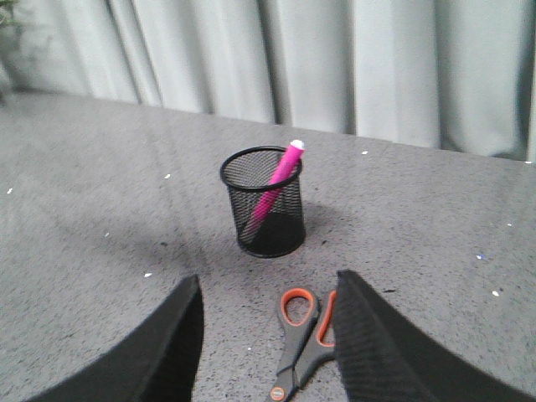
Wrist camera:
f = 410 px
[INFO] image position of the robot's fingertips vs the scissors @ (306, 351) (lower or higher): higher
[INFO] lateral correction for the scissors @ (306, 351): right
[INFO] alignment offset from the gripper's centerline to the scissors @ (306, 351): right by 3 centimetres and down by 18 centimetres
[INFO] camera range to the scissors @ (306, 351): 35 centimetres
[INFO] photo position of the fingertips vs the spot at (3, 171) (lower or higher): lower
